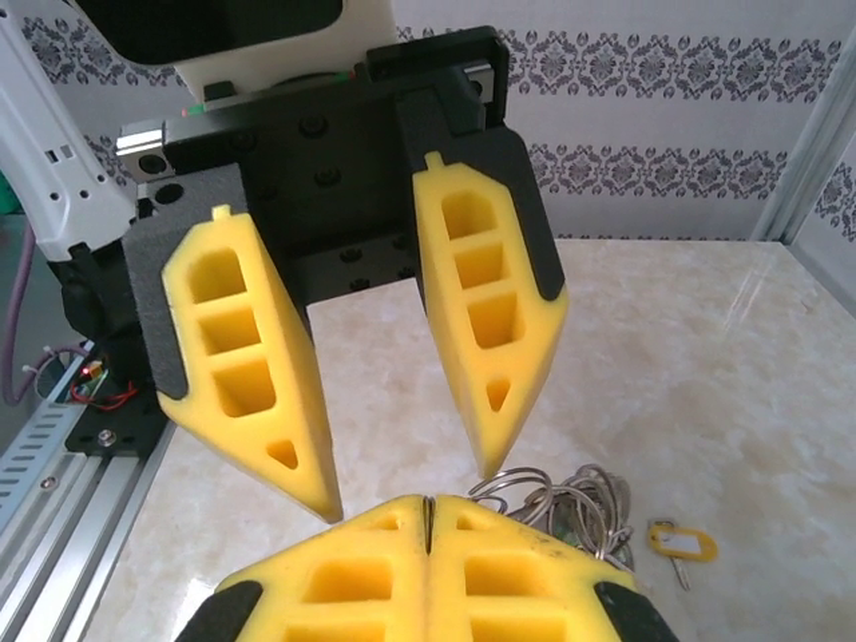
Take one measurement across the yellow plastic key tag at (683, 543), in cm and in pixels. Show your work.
Real span ≈ 4.9 cm
Opposite edges: (649, 537), (718, 549)
Span in the image = sqrt((718 - 649)^2 + (549 - 537)^2) = 70 px
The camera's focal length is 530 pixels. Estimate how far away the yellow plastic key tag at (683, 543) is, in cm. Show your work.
Depth = focal length * real span / span in the image = 530 * 4.9 / 70 = 37.1 cm
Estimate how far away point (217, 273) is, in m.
0.110
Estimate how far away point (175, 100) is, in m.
0.635
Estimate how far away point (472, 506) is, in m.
0.085
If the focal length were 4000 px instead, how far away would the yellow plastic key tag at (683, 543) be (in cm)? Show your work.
Depth = focal length * real span / span in the image = 4000 * 4.9 / 70 = 280.0 cm
